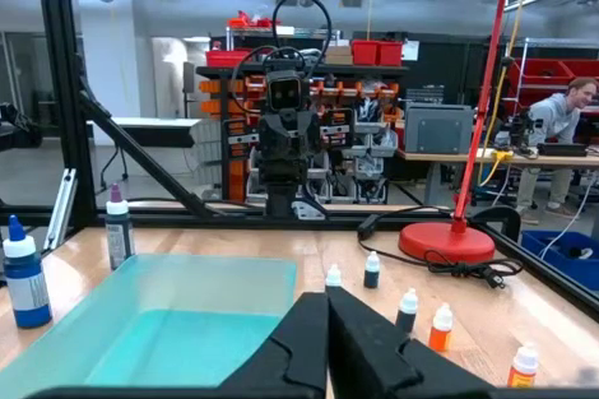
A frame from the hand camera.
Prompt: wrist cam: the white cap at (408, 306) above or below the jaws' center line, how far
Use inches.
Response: Down by 6.7 inches.

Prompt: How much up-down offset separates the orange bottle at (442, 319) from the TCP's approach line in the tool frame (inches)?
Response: Down by 6.5 inches.

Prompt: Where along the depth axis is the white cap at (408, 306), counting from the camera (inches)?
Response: Approximately 17.0 inches.

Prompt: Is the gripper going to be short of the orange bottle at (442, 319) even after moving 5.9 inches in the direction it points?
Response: Yes.

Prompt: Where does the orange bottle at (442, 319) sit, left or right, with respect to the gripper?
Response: Right.

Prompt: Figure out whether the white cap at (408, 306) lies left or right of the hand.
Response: Right.

